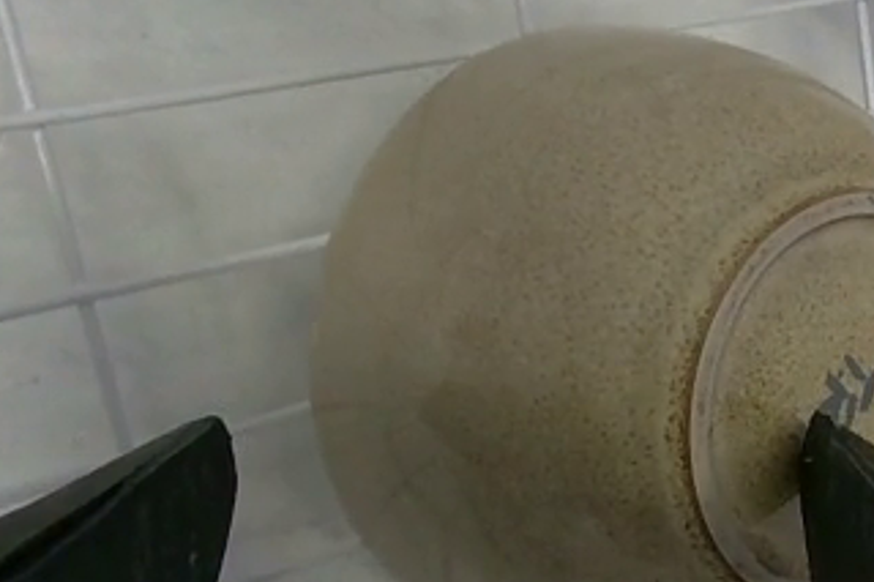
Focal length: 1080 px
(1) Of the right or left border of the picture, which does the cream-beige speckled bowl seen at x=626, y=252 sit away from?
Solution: left
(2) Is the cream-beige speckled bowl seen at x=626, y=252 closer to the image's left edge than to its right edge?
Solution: no
